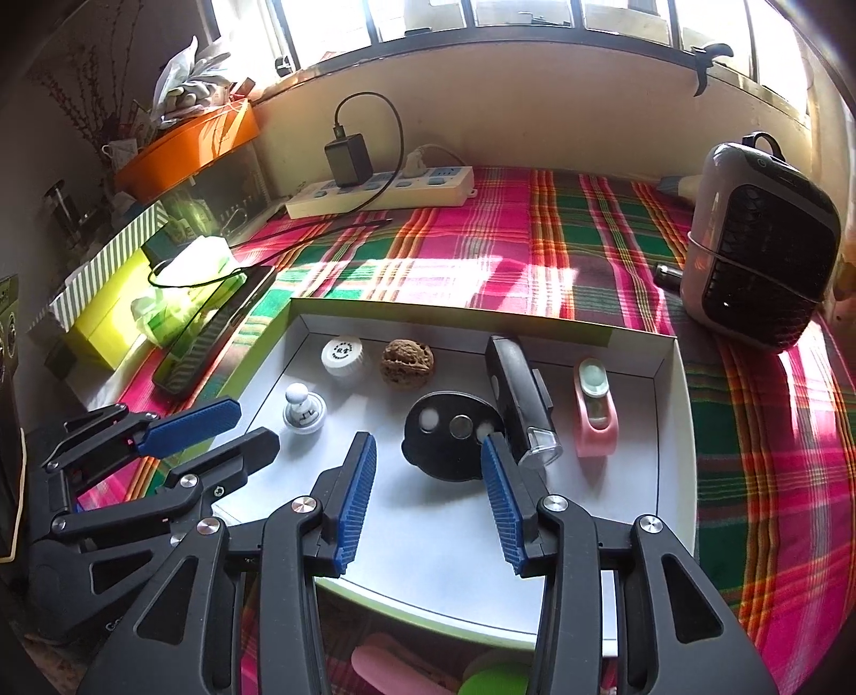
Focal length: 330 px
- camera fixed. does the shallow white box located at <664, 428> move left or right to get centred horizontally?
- Left.
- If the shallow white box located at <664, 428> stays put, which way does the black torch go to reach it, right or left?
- Right.
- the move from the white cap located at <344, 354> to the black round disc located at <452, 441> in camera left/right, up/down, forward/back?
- 6 centimeters to the right; 4 centimeters down; 5 centimeters back.
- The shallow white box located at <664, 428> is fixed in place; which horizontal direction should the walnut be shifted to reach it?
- Right.
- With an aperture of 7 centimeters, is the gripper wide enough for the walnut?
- Yes.
